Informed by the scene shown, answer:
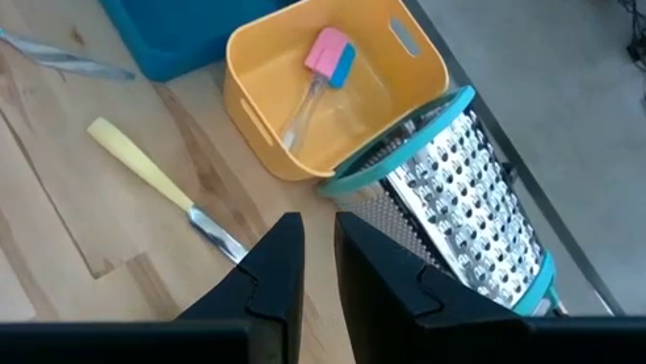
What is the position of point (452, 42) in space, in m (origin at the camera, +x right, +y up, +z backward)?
(0.542, 0.589, -1.824)

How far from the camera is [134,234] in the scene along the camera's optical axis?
342 millimetres

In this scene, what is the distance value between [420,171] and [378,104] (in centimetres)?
15.3

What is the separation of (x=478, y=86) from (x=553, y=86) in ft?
1.468

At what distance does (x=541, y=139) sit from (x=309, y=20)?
174.7 cm

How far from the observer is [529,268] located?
40.2 cm

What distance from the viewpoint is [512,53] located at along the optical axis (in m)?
1.966

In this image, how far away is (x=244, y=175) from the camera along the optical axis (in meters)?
0.395

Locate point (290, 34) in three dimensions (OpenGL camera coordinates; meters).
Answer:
(-0.034, 0.152, -0.433)

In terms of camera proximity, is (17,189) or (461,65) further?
(461,65)

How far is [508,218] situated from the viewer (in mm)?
395

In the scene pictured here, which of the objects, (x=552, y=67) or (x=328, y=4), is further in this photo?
(x=552, y=67)

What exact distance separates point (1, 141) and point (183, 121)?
0.473 feet

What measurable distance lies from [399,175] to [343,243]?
24.8 cm

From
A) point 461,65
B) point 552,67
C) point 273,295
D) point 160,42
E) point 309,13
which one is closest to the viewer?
point 273,295

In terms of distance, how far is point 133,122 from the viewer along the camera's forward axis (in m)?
0.363

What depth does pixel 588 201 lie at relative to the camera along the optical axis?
6.317ft

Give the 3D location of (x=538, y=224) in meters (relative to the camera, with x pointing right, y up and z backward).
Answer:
(0.855, -0.165, -1.781)

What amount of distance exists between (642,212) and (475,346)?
2453 mm

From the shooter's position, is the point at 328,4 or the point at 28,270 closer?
the point at 28,270

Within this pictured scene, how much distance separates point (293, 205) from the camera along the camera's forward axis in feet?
1.338

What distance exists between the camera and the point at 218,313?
6.0 centimetres

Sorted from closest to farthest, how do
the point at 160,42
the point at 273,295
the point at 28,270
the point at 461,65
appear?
1. the point at 273,295
2. the point at 28,270
3. the point at 160,42
4. the point at 461,65
